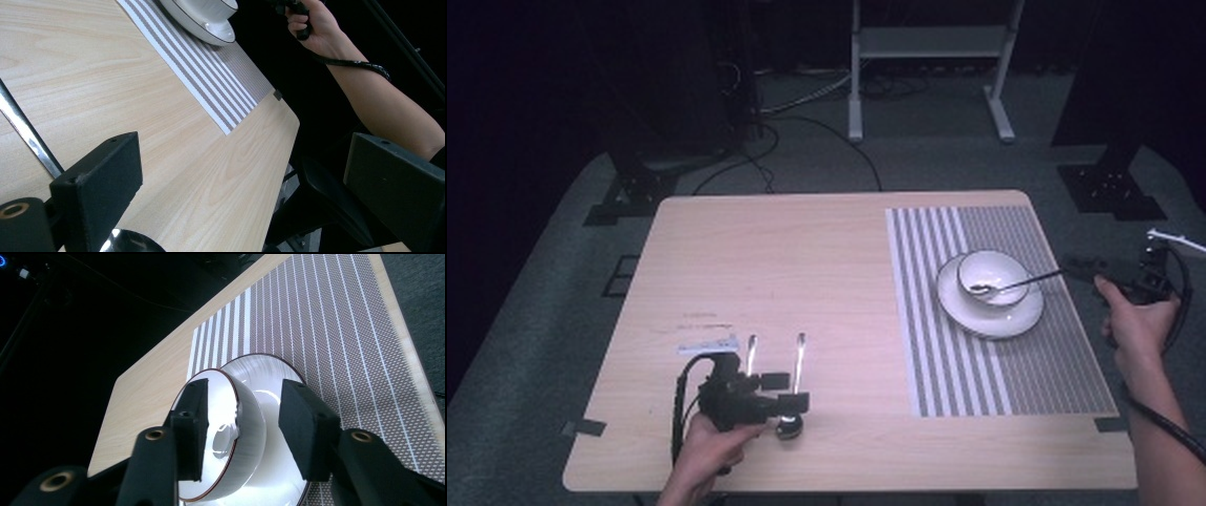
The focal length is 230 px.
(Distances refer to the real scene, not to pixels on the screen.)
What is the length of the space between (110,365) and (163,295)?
597 mm

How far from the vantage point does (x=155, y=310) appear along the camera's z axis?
1.644 metres

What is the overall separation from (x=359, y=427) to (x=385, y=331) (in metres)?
0.081

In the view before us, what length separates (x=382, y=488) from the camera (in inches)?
1.95

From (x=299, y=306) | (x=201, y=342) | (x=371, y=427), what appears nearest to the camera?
(x=371, y=427)

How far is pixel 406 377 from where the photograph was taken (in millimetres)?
161

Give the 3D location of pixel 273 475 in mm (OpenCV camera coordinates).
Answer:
(45, 85, 202)

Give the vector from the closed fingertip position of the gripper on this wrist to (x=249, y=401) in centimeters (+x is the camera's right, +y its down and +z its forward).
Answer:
(1.3, 1.1, 7.0)

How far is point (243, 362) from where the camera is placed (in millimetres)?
257

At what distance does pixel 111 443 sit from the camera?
0.602m

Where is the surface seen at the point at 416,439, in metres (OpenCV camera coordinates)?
(0.125, 0.038, 0.146)

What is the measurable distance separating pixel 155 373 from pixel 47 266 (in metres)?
1.259

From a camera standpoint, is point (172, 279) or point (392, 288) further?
point (172, 279)

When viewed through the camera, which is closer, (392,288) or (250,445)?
(250,445)

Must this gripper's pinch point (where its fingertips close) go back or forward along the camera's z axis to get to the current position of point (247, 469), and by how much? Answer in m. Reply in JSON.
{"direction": "forward", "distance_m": 0.063}

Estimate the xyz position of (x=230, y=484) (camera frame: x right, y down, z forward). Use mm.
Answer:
(6, 78, 170)

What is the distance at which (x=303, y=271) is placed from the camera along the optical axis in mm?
281

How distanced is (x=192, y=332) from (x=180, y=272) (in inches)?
48.08

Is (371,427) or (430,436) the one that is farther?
(371,427)

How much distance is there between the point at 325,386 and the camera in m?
0.205

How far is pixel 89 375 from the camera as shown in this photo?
133.1 cm

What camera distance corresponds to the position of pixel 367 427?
0.169 meters

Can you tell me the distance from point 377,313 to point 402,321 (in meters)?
0.021

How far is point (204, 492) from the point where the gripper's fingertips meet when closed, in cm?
9.6

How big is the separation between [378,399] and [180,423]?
0.530 feet

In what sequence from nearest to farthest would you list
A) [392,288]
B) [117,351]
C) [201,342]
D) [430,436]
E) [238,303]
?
[430,436] → [392,288] → [238,303] → [201,342] → [117,351]

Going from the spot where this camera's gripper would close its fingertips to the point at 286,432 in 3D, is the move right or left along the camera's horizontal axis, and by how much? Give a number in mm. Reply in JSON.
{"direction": "right", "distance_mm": 18}
